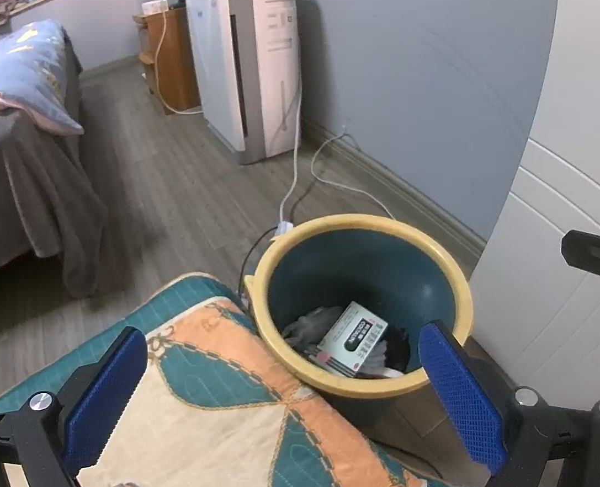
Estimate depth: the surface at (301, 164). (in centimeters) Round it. about 108 centimeters
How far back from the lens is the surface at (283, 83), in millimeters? about 966 millimeters
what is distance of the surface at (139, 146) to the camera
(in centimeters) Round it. about 124 centimeters
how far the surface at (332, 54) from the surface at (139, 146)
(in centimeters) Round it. about 85 centimeters
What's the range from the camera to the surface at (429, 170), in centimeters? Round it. about 78 centimeters
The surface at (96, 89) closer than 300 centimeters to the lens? yes
